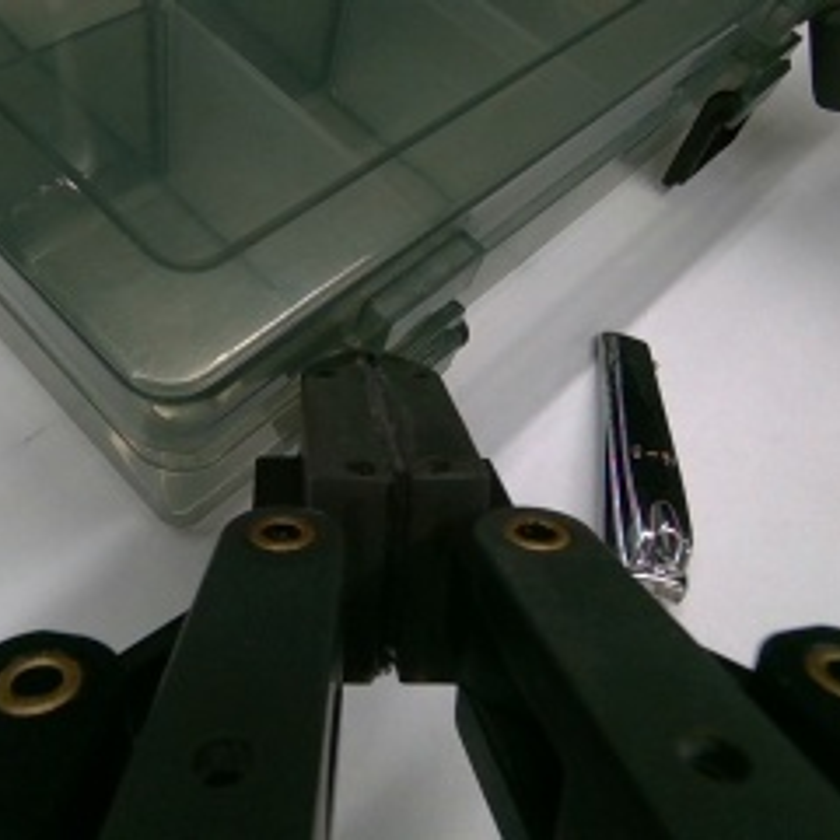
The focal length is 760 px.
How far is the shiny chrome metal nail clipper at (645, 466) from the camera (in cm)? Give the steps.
Real size ~ 1.2 cm
Edge pixels: (607, 468), (677, 465)
Apparent size = sqrt((677 - 607)**2 + (468 - 465)**2) = 70 px
Distance from the camera = focal length * real size / apparent size = 760 * 1.2 / 70 = 13.0 cm
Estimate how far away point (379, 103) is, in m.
0.168
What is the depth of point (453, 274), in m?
0.104
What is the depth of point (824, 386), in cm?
16.4
